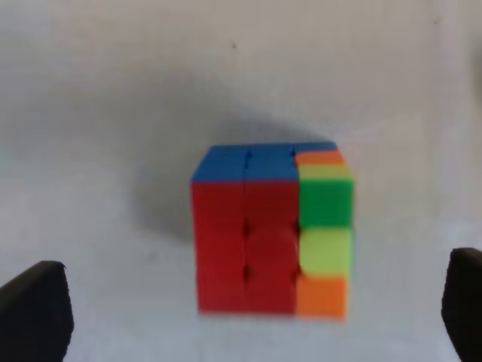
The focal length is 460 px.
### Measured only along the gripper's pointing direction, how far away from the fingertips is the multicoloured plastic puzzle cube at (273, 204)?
33 millimetres

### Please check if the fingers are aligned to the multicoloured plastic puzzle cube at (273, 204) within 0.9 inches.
yes

